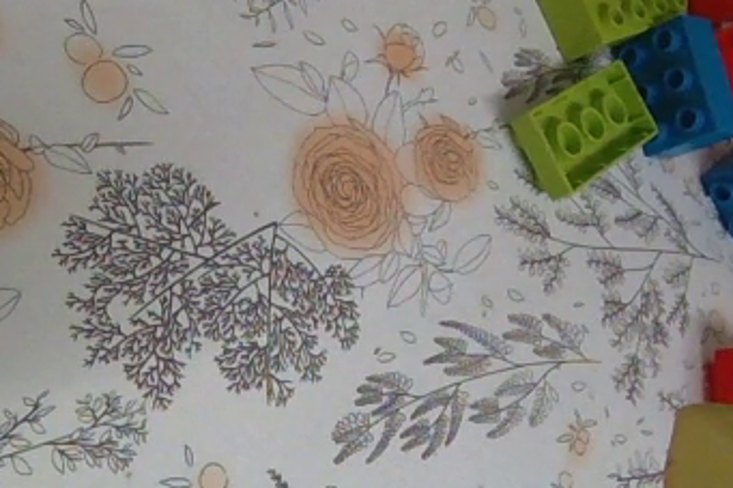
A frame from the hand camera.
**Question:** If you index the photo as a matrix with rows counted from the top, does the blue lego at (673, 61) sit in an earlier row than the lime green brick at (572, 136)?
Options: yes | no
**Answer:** yes

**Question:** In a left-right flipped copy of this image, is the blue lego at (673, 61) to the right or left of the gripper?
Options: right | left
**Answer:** left

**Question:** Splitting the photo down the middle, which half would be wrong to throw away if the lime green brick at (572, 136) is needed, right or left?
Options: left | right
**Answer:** right

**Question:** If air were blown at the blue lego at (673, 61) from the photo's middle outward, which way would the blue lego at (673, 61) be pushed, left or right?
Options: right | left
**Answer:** right

